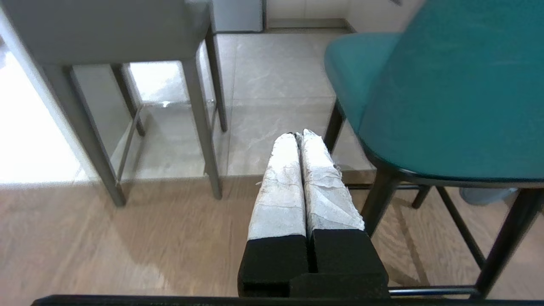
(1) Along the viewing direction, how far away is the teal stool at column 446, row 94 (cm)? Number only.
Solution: 26.9
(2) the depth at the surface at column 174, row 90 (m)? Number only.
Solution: 1.570
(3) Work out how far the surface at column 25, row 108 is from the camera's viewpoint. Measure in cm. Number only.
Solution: 144.8
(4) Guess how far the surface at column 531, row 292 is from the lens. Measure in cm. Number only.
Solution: 77.9
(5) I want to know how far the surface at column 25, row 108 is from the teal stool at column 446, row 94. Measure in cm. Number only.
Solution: 190.2
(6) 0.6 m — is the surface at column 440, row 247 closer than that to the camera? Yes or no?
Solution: No
